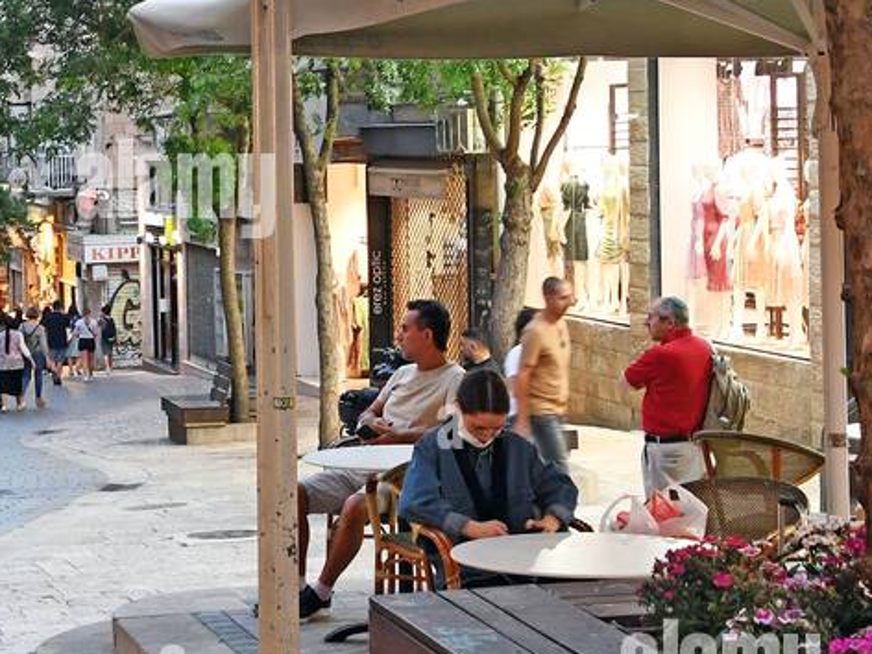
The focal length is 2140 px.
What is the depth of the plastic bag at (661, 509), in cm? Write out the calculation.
Opposite edges: (601, 518), (706, 529)
Actual size ≈ 35.5 cm
Apparent size = √((706 - 601)² + (529 - 518)²) = 106 px
Distance = focal length × actual size / apparent size = 2140 × 35.5 / 106 = 716.7 cm
